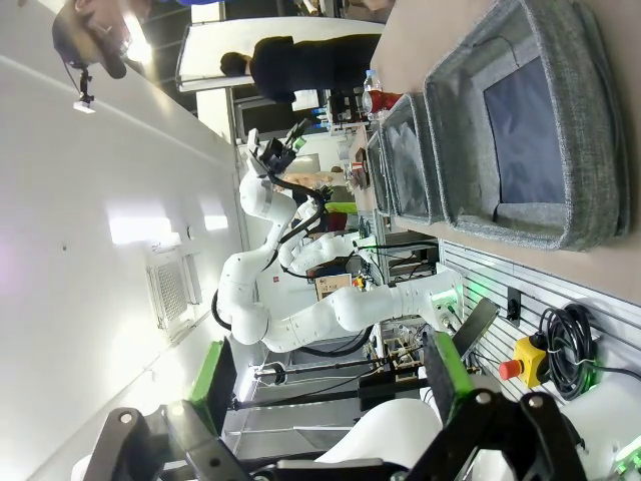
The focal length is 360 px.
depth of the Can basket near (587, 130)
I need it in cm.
20.9 cm
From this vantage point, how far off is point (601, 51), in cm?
20.7 cm
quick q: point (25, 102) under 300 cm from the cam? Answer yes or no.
Yes
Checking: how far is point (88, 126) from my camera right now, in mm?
2105 mm
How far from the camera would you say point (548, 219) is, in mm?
351 mm
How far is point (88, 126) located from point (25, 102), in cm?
67.4 cm
